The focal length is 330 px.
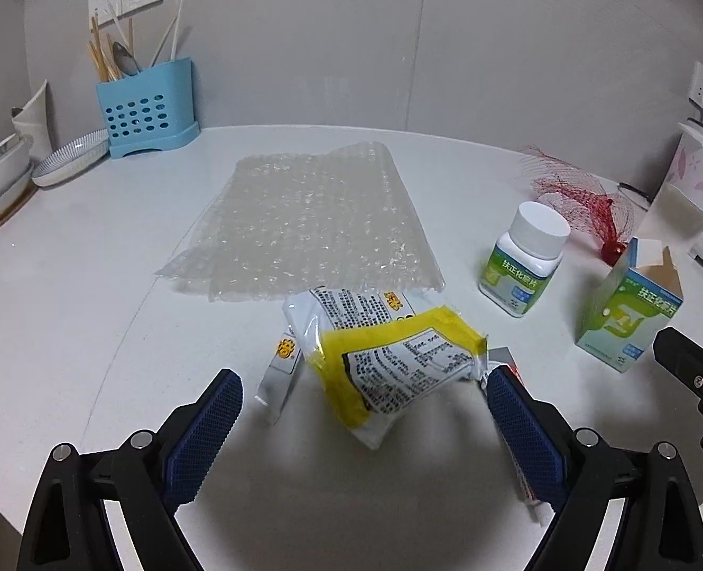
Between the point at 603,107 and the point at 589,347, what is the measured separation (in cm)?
43.1

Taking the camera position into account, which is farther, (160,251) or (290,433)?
(160,251)

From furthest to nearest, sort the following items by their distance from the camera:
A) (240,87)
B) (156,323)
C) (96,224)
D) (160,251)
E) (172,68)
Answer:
(240,87)
(172,68)
(96,224)
(160,251)
(156,323)

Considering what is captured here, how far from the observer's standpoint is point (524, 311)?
7.52 inches

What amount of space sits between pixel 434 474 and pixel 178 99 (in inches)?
19.56

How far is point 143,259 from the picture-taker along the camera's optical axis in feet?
0.739

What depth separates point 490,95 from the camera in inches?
14.66

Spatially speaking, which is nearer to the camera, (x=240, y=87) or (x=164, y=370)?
(x=164, y=370)

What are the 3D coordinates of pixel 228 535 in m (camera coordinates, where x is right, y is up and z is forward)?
(-0.055, -0.109, 0.104)

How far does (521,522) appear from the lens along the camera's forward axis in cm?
10.8

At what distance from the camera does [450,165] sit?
0.360m

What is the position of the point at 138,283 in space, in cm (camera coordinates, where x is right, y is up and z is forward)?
(-15.9, 0.1, 20.6)

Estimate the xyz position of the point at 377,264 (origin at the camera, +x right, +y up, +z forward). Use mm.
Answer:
(18, 14, 226)

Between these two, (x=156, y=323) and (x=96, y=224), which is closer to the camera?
(x=156, y=323)

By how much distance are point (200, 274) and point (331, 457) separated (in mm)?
152

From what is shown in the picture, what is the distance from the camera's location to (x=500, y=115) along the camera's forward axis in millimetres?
391

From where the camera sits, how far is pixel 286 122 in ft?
1.419

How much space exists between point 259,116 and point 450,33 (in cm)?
29.8

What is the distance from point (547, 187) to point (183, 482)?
0.362m

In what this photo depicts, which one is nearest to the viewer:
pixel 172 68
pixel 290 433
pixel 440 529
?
pixel 440 529

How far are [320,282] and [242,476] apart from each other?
12.9 centimetres

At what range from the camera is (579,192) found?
22.7 cm

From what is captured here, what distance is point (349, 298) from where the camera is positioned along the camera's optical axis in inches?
6.79
